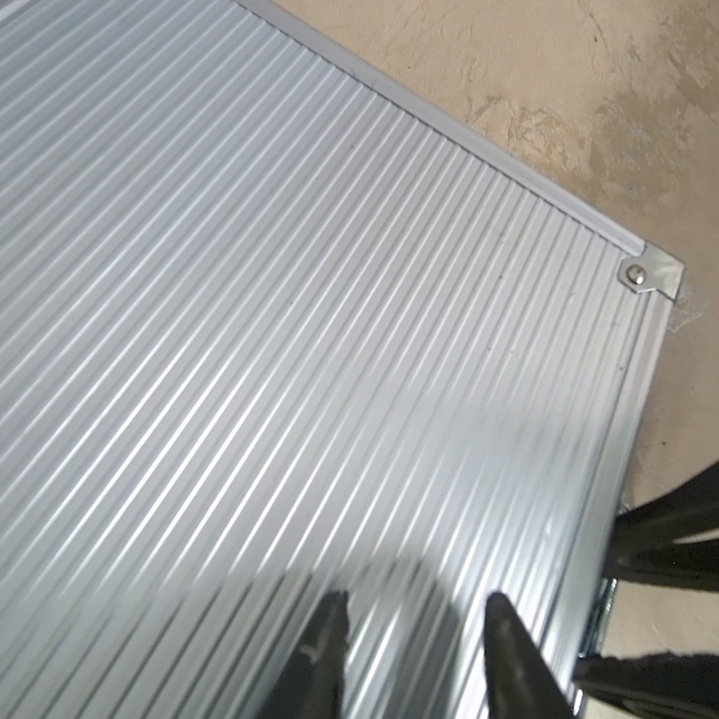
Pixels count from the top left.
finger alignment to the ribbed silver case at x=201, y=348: 50 millimeters left and 38 millimeters up
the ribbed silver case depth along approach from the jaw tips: 36 millimeters
